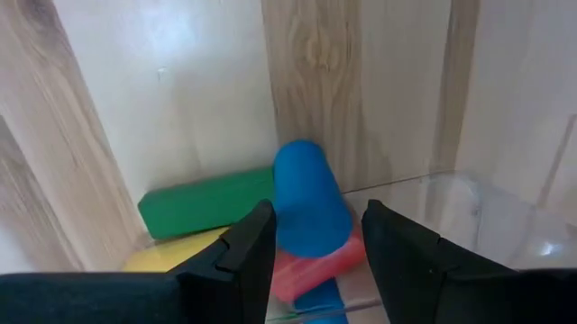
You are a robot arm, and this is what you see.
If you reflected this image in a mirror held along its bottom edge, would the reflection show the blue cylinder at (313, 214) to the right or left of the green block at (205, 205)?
right
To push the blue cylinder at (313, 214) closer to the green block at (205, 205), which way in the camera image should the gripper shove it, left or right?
left
